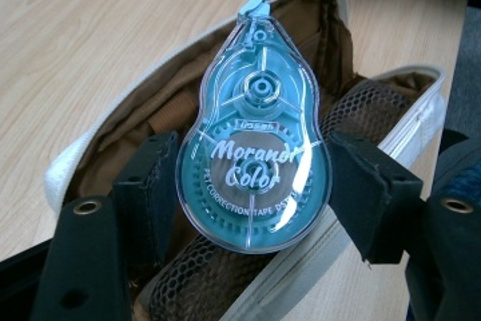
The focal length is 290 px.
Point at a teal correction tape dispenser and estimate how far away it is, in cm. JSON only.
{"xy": [253, 171], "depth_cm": 9.1}
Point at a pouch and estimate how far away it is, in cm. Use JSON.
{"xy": [386, 107], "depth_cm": 16.9}
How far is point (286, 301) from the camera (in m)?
0.114
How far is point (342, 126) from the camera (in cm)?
17.1
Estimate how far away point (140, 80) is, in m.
0.133
